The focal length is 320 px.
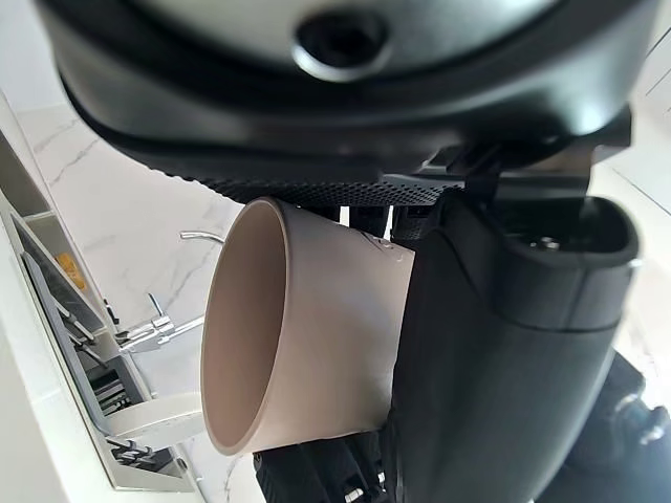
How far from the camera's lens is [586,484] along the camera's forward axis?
0.100 metres

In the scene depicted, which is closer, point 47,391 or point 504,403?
point 504,403

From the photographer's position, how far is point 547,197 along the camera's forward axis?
0.179ft

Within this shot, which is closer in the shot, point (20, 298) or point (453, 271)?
point (453, 271)

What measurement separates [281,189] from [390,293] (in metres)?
0.046

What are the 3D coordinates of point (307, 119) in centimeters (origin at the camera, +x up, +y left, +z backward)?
(2.4, 0.7, -5.2)

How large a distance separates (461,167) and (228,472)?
2.424ft

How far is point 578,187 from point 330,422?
0.085 m

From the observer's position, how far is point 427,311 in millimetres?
71

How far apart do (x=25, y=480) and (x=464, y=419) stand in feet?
0.796

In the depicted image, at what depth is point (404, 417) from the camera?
0.083 metres

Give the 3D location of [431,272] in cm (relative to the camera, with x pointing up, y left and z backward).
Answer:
(-0.2, -1.7, -6.8)

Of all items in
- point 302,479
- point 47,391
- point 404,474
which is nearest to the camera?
point 404,474

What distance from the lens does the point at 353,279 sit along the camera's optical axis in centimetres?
9.7

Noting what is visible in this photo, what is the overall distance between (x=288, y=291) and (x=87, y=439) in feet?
0.823

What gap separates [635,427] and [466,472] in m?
0.069

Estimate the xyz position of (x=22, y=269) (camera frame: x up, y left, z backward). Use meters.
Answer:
(-0.004, 0.294, -0.282)

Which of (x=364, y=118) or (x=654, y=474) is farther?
(x=654, y=474)

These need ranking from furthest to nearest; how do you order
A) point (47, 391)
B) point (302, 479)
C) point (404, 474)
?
point (47, 391) → point (302, 479) → point (404, 474)

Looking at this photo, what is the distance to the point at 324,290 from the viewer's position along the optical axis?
0.090m

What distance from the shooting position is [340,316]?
92mm

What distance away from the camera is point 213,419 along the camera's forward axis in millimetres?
112

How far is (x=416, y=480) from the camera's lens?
0.257 ft
